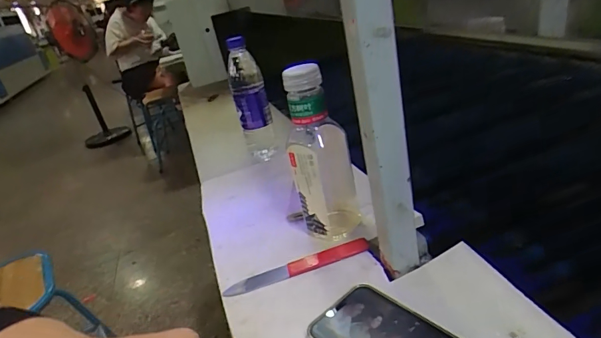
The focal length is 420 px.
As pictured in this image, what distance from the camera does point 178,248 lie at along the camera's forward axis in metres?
1.86

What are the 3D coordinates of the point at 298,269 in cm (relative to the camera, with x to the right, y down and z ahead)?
(-0.3, 11.2, 46.6)

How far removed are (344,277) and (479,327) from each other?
137mm

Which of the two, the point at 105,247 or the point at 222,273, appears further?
the point at 105,247

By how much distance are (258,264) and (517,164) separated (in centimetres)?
48.5

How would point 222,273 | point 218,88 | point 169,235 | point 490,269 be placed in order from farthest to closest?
point 169,235
point 218,88
point 222,273
point 490,269

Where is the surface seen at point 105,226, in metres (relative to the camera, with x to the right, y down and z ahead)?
(-0.918, 0.271, 1.965)

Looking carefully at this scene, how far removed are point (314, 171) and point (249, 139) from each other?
0.39m

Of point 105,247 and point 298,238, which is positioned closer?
point 298,238

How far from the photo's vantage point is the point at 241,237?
22.07 inches

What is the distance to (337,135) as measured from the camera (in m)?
0.47

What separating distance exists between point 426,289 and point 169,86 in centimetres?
238.8

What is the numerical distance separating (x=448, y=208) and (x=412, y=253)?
0.794ft

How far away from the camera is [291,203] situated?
58.9cm

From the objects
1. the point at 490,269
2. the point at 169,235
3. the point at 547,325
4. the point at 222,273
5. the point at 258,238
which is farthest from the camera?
the point at 169,235

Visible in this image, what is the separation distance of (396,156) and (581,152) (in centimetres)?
50.7

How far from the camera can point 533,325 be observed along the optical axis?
341mm

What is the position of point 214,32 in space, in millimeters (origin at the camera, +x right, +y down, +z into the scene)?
(-307, -487, 1491)

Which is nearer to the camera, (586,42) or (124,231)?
(586,42)

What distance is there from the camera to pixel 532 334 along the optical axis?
33.7 cm

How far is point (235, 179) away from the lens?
729 mm

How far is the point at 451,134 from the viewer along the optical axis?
0.90 meters

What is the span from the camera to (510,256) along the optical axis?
531 millimetres
